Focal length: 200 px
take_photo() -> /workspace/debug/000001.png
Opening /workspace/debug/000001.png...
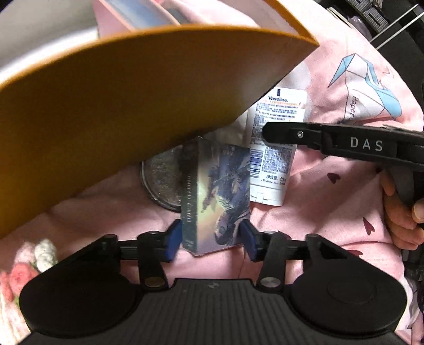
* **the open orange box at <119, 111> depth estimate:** 7 cm
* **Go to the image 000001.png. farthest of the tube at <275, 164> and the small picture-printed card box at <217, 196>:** The tube
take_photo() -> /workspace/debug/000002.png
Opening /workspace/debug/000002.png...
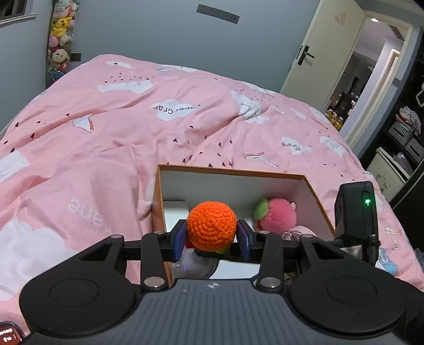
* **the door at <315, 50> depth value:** 170 cm
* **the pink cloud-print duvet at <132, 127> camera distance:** 42 cm
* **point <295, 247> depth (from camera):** 9 cm
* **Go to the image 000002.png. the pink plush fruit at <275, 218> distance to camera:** 37 cm
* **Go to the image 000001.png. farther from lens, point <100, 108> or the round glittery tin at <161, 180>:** The round glittery tin at <161, 180>
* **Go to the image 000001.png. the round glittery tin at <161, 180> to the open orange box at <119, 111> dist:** 10 cm
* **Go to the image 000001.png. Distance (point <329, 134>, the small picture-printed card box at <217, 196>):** 9 cm
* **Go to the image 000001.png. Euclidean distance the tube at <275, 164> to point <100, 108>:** 15 cm
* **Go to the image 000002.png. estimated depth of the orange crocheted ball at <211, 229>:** 12 cm
